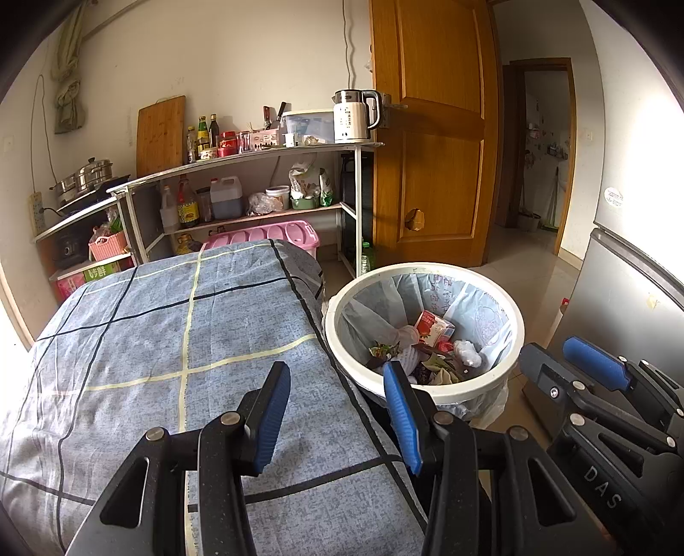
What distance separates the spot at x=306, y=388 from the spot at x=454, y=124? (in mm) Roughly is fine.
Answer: 1417
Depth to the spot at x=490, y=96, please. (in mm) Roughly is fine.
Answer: 954
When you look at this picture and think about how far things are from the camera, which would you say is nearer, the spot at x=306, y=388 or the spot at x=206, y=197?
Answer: spot at x=306, y=388
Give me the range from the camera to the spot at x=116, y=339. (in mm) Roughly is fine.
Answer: 281
